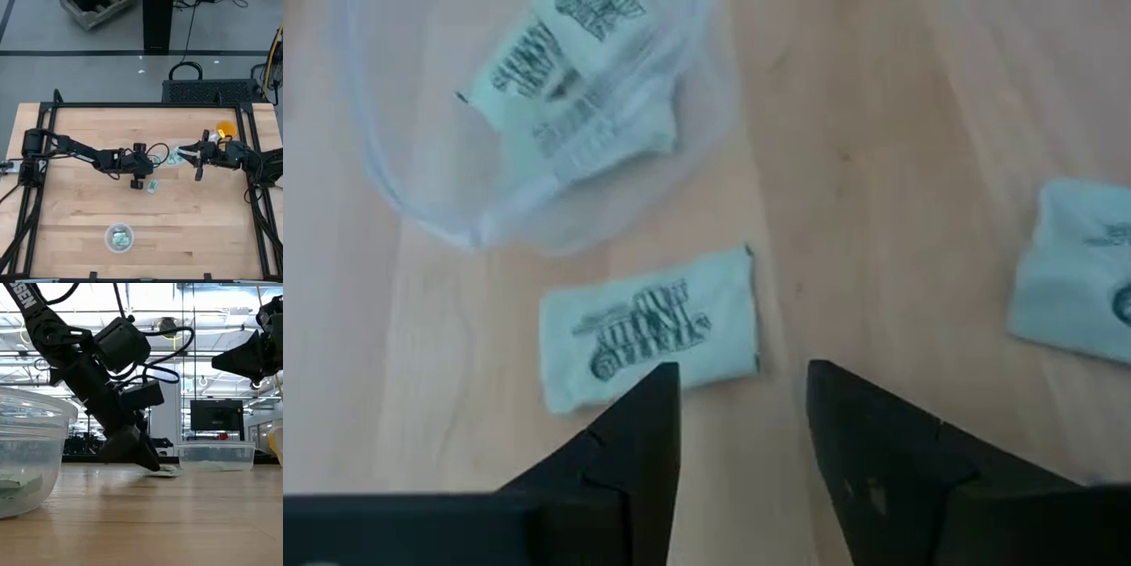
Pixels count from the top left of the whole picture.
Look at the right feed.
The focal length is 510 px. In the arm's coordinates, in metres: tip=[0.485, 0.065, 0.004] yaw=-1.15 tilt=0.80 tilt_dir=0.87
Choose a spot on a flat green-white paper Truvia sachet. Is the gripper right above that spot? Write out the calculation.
Flat green-white paper Truvia sachet: pixel (644, 329)
Where the gripper would land: (751, 381)
Offset right in the image ≈ -0.027 m
Offset up in the image ≈ 0.015 m
Image right, in the arm's axes = (cos(yaw), sin(yaw)) = (cos(-1.15), sin(-1.15)) = (0.408, -0.913)
Image up, in the arm's axes = (-sin(yaw), cos(yaw)) = (0.913, 0.408)
Move = offset right * image right + offset up * image up = -0.027 * (0.408, -0.913) + 0.015 * (0.913, 0.408) = (0.003, 0.031) m
Target = tip + move = (0.485, 0.065) + (0.003, 0.031) = (0.488, 0.096) m
Length of the move = sqrt(0.003^2 + 0.031^2) = 0.031 m
Lined up (within 0.02 m)? 0.031 >= 0.02, so no
